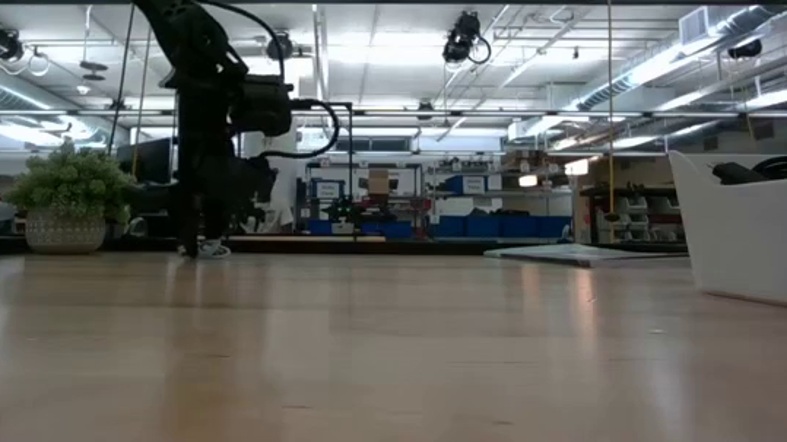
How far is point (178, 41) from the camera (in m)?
0.522
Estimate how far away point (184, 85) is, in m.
0.527
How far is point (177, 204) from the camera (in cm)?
53.3
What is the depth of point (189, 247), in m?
0.575
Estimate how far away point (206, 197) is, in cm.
61.4
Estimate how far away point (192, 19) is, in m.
0.532
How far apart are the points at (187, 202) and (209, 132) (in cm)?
8.3
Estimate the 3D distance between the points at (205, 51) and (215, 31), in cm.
2.8
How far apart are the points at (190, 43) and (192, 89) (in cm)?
5.2
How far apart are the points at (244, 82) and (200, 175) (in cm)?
12.4
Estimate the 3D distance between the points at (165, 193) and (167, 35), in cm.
17.6
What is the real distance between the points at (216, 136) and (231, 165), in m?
0.040
